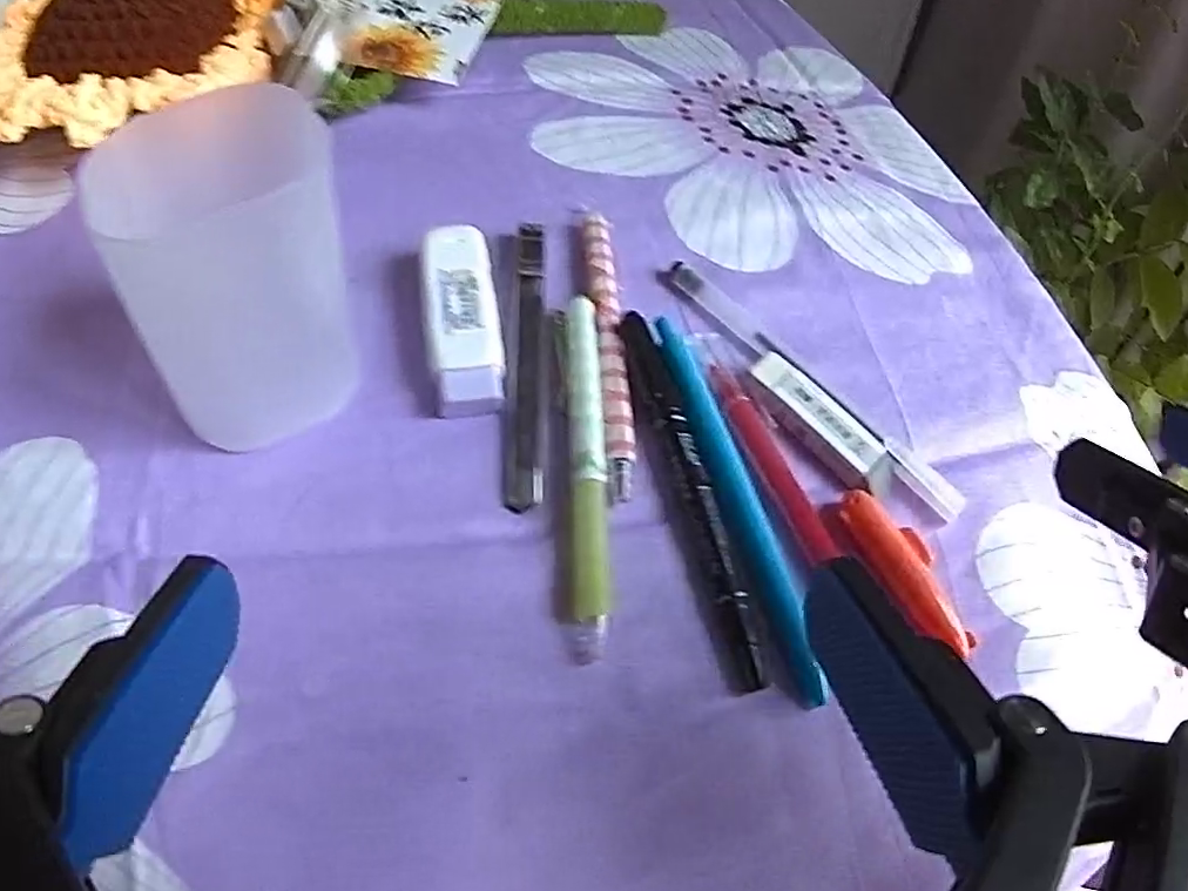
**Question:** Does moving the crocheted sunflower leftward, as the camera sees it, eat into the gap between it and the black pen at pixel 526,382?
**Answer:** No

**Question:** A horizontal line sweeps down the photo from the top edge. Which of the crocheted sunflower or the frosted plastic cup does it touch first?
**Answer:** The crocheted sunflower

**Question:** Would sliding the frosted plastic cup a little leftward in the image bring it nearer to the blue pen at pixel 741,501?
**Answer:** No

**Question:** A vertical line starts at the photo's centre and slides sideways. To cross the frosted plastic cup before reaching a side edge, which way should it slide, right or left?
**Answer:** Left

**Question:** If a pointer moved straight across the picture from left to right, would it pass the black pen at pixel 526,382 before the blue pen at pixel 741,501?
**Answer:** Yes

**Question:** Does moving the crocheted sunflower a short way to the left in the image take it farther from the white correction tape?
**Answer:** Yes

